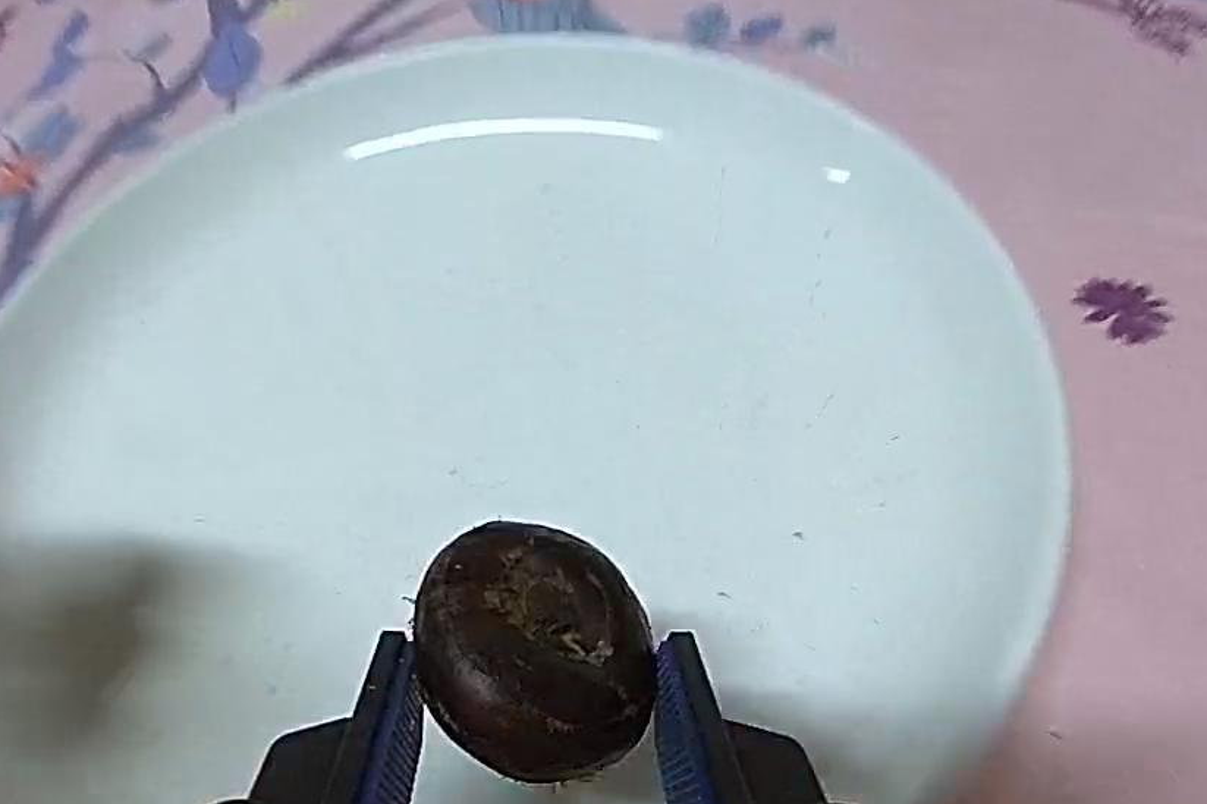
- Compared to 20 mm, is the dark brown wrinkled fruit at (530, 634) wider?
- Yep
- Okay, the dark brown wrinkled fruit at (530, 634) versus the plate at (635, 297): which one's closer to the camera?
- The dark brown wrinkled fruit
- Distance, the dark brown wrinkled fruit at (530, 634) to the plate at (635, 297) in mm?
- About 122 mm
